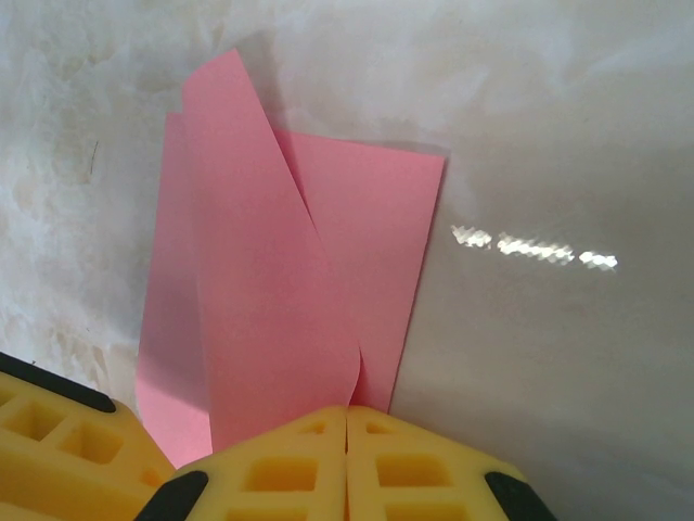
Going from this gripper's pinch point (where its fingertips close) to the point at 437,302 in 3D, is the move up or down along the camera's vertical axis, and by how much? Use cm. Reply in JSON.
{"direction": "up", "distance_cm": 2.8}

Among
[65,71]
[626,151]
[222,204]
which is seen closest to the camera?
[626,151]

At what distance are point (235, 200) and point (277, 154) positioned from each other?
1.6 cm

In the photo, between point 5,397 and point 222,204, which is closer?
point 5,397

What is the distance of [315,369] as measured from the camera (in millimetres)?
95

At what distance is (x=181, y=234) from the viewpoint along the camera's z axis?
12.6 centimetres

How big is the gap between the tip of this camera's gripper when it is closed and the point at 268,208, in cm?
5.2

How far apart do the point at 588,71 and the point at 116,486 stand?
106 millimetres

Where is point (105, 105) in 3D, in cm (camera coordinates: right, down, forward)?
(-8.5, -5.6, 14.8)

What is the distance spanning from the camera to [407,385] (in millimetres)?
85

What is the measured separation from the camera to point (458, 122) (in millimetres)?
75

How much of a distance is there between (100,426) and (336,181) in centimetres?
7.1

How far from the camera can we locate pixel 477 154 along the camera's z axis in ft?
0.24

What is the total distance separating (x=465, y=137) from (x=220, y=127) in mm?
61

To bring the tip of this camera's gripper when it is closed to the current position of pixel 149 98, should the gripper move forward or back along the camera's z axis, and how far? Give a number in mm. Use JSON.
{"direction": "forward", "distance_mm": 38}

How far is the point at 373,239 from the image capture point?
0.09 m

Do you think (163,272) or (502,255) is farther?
(163,272)

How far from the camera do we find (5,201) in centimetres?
21.5

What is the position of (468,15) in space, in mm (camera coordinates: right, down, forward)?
(21, -42, 72)

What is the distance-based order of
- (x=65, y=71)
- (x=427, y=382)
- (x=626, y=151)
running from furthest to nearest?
(x=65, y=71) → (x=427, y=382) → (x=626, y=151)

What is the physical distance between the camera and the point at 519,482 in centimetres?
6.0

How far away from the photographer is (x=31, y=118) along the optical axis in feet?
0.61

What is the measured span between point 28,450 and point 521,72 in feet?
0.35

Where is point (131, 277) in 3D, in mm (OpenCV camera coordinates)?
(-74, 4, 146)

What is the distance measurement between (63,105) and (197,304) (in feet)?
0.37

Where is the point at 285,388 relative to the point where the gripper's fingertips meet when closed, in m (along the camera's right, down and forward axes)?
(-0.015, -0.006, 0.007)

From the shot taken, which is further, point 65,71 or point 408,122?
point 65,71
